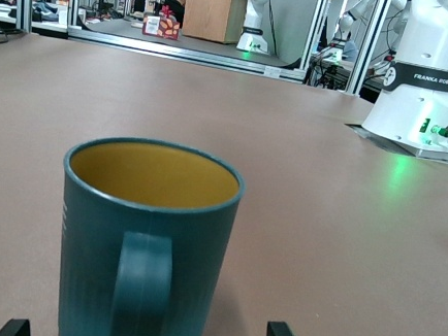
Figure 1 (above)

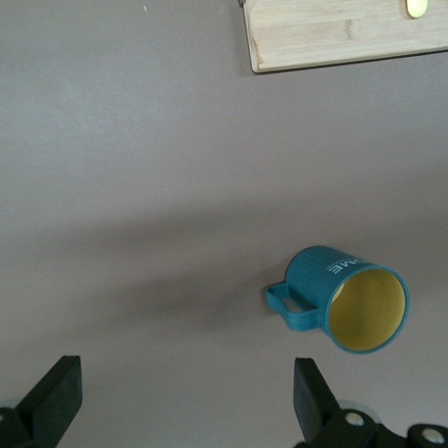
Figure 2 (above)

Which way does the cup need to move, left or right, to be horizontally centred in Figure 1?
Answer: right
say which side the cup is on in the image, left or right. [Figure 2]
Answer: right
